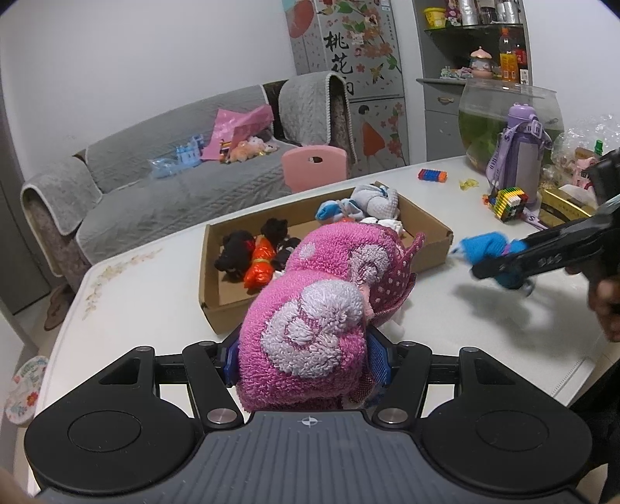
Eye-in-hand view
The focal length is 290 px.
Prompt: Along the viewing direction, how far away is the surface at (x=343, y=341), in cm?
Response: Around 9.9 cm.

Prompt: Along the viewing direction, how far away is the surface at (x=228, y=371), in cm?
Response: Around 9.7 cm.

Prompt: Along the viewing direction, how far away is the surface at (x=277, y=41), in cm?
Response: Around 146.8 cm.

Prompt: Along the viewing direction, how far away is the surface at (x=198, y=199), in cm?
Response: Around 113.5 cm.

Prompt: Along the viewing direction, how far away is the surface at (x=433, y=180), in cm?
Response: Around 61.7 cm.

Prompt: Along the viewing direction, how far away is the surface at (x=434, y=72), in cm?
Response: Around 122.4 cm.

